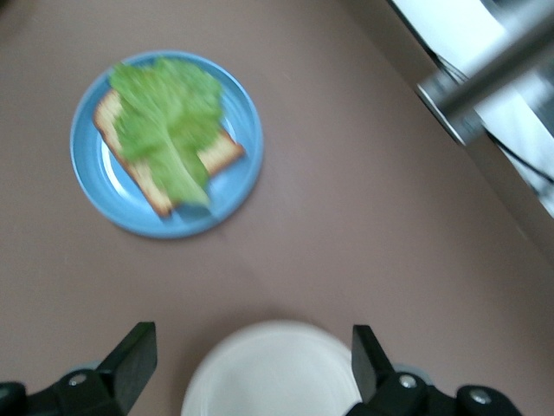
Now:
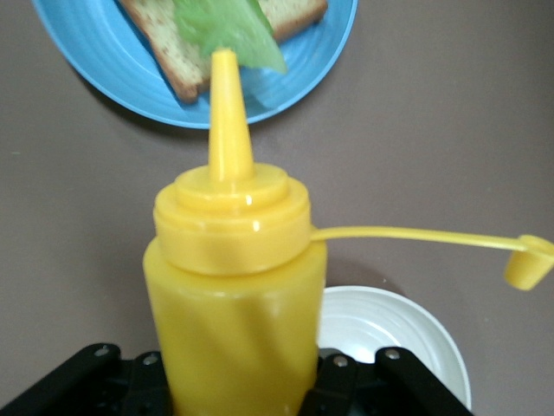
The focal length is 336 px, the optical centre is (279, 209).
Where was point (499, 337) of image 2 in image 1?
hidden
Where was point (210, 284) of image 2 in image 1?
moved
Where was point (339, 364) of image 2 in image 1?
on the gripper
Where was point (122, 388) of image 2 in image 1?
on the gripper
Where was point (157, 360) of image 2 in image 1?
on the gripper
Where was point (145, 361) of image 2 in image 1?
on the gripper
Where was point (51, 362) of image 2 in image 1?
out of view
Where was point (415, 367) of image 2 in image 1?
on the gripper
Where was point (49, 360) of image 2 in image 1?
out of view
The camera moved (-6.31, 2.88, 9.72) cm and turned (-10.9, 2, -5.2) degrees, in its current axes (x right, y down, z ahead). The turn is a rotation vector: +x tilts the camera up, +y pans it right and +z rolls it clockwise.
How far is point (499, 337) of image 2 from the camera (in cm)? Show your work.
Match in image 1: hidden, so can't triangulate
Depth by eye: about 28.1 cm
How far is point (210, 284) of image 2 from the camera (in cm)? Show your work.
Match in image 1: it moved, so can't triangulate
Depth by eye: about 7.7 cm
